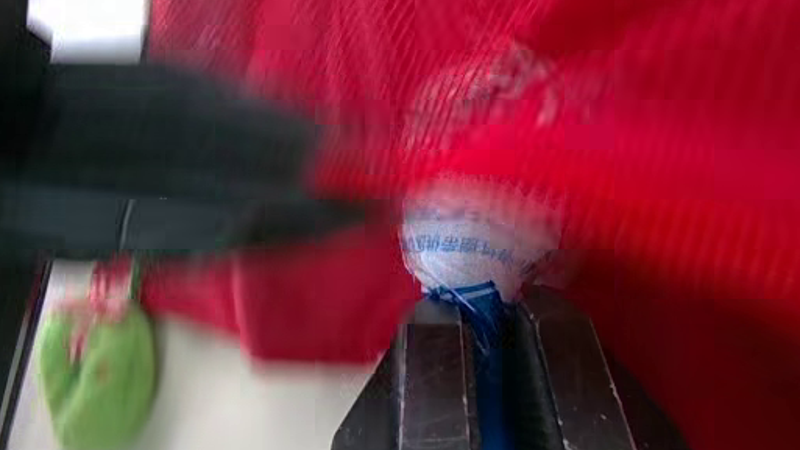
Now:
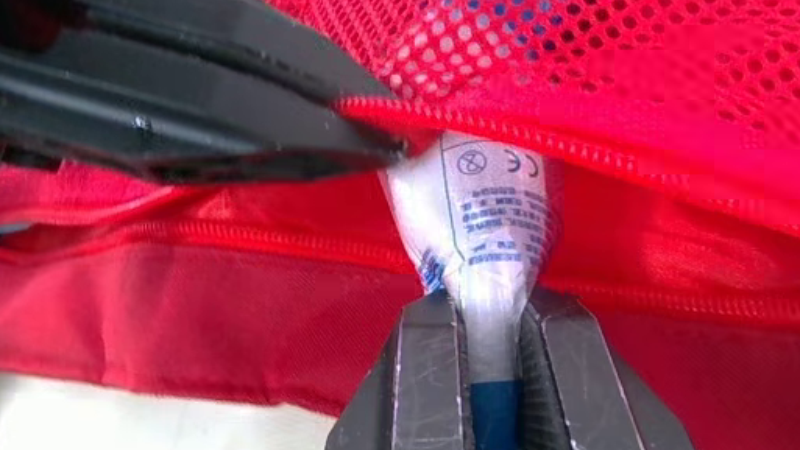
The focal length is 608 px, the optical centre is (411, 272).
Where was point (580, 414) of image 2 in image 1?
on the gripper
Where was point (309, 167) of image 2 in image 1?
moved
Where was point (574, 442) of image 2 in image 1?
on the gripper
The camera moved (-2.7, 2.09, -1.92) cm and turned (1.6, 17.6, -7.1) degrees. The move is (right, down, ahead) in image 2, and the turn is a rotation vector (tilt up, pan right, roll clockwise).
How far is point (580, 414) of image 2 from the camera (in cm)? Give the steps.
In image 1: it moves with the camera, so can't triangulate
Depth ≈ 6.4 cm
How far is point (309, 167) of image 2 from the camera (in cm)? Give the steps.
In image 1: it moved, so can't triangulate
Depth ≈ 10.0 cm
